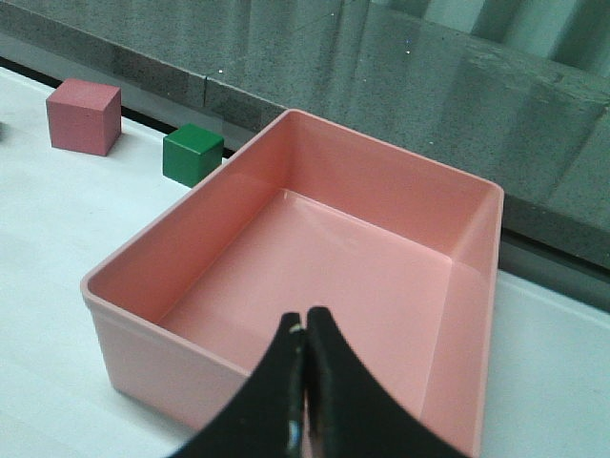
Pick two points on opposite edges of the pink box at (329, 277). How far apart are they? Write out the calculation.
True span ≈ 25.9 cm
Edges: (110, 256), (493, 293)
Span in pixels = √((493 - 110)² + (293 - 256)²) = 385 px
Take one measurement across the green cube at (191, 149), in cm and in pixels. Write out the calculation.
True span ≈ 6.6 cm
Edges: (178, 182), (201, 128)
Span in pixels = √((201 - 178)² + (182 - 128)²) = 59 px
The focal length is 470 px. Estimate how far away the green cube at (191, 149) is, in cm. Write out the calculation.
Depth = focal length × true span / span in pixels = 470 × 6.6 / 59 = 52.6 cm
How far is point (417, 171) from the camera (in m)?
0.47
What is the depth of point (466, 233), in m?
0.48
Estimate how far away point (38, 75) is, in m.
0.65
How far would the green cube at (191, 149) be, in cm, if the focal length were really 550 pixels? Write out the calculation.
Depth = focal length × true span / span in pixels = 550 × 6.6 / 59 = 61.5 cm
